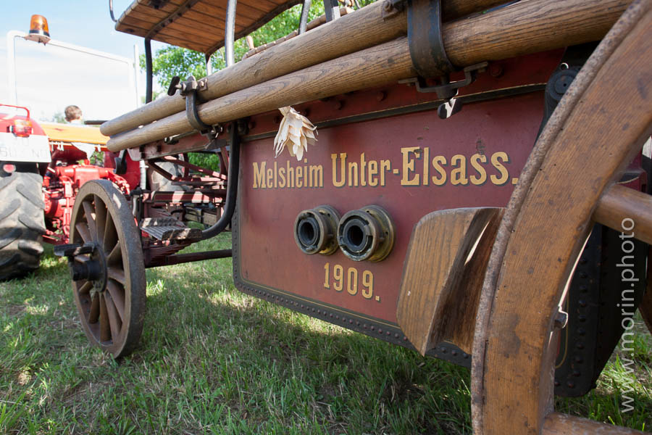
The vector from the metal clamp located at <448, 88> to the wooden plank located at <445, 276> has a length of 41.2 cm.
